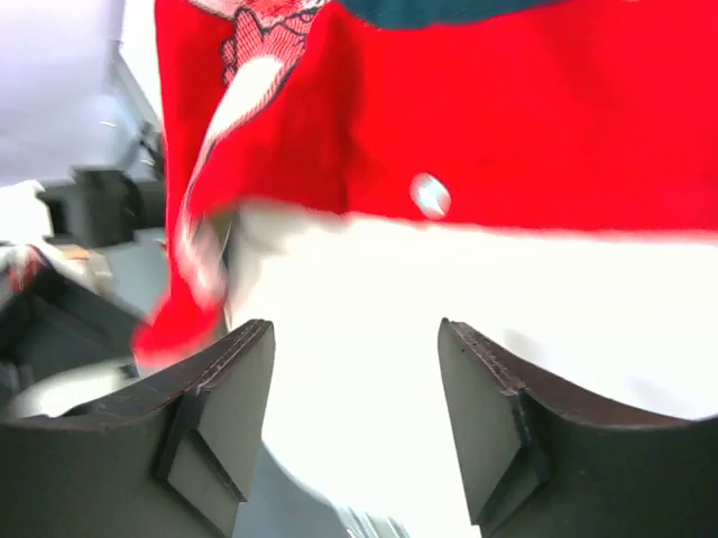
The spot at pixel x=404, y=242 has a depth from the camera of 0.229 m.
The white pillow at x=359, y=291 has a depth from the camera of 0.250 m.
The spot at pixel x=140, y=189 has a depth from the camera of 0.502 m.
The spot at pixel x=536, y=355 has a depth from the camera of 0.191 m.
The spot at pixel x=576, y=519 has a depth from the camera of 0.066 m.
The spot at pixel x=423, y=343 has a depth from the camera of 0.233 m.
